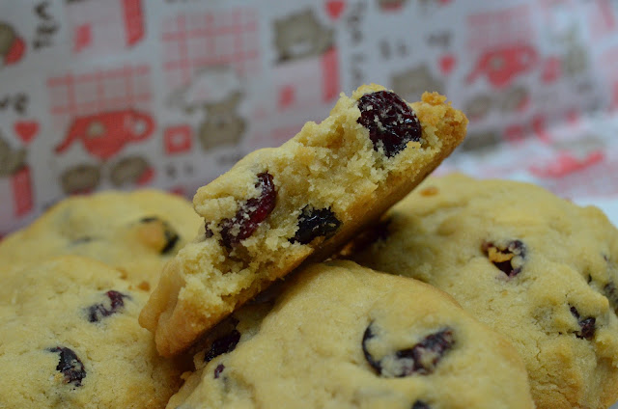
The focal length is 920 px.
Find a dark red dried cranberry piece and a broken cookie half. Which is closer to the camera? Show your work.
Dark red dried cranberry piece: pixel (412, 355), depth ≈ 14.8 cm
Broken cookie half: pixel (299, 204), depth ≈ 17.0 cm
Comparison: 14.8 < 17.0
Closer: dark red dried cranberry piece
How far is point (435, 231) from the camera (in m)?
0.20
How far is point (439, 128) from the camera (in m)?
0.17
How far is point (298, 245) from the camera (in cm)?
16.8
